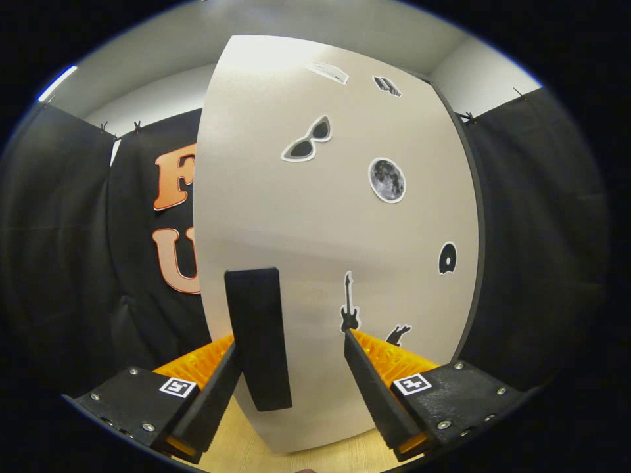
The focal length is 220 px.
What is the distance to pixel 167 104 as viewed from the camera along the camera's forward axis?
2.478ft

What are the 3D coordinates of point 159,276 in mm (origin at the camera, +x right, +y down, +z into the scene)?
(-632, 184, 695)

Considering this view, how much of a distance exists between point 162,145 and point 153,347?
1061 millimetres

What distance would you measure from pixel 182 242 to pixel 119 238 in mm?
340

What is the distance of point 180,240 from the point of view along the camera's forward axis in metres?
0.70

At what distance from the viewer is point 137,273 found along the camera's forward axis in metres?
0.67

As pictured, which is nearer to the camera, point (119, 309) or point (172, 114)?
point (119, 309)

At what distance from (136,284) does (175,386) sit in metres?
0.94

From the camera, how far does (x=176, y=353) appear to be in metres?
0.69

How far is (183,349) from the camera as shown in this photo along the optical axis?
0.71 meters

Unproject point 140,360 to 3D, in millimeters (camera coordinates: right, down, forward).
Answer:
(-752, 625, 540)

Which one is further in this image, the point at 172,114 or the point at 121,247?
the point at 172,114

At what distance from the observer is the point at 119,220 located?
2.099 feet

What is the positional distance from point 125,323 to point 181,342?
27.9cm

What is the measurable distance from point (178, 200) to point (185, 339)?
2.215 feet

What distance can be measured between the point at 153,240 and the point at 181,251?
0.16 meters

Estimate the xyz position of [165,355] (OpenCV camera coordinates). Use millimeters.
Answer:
(-674, 623, 659)

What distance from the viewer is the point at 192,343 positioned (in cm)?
69.5

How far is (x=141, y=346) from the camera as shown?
0.59 metres

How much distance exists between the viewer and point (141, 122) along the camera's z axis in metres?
0.71
